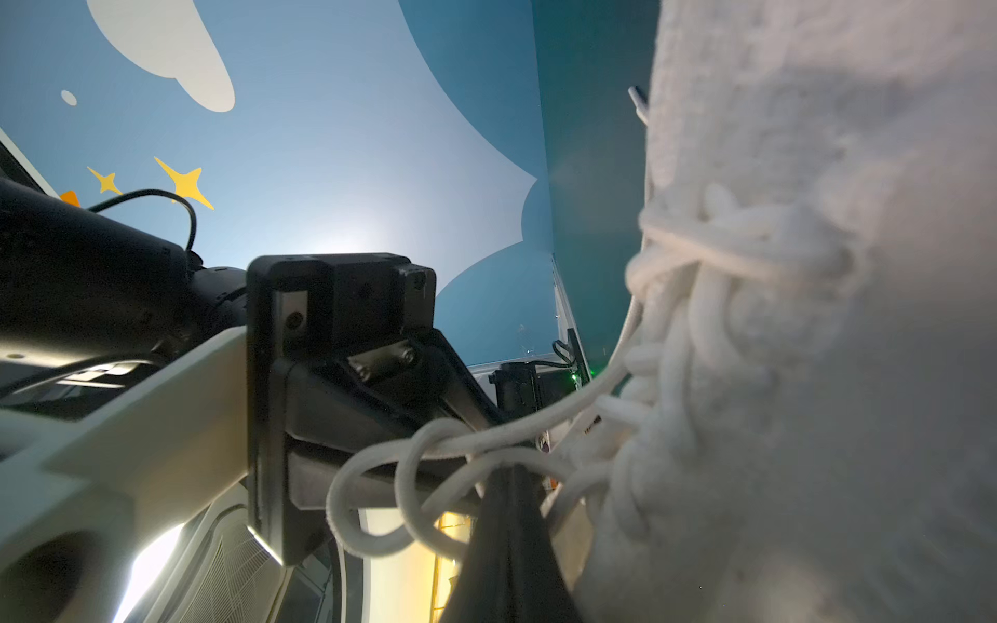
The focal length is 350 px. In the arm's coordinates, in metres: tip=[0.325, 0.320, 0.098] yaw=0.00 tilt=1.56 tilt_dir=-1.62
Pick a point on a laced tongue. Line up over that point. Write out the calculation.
Laced tongue: at (701, 301)
Going straight down, the gripper lands at: (500, 485)
Gap right in the picture: about -0.056 m (as if seen from straight overhead; perspective puts the point's pixel right of the landing spot)
Gap up in the picture: about 0.017 m
Picture right, in the arm's axes = (cos(yaw), sin(yaw)) = (cos(0.00), sin(0.00)) = (1.000, 0.000)
Picture up, in the arm's axes = (-sin(yaw), cos(yaw)) = (0.000, 1.000)
Move = gap right * picture right + gap up * picture up = -0.056 * (1.000, 0.000) + 0.017 * (0.000, 1.000) = (-0.056, 0.017) m
Target = tip + move = (0.325, 0.320) + (-0.056, 0.017) = (0.269, 0.337) m
Length of the move = sqrt((-0.056)^2 + 0.017^2) = 0.059 m
Lined up before moving (within 0.02 m)? 0.059 >= 0.02, so no
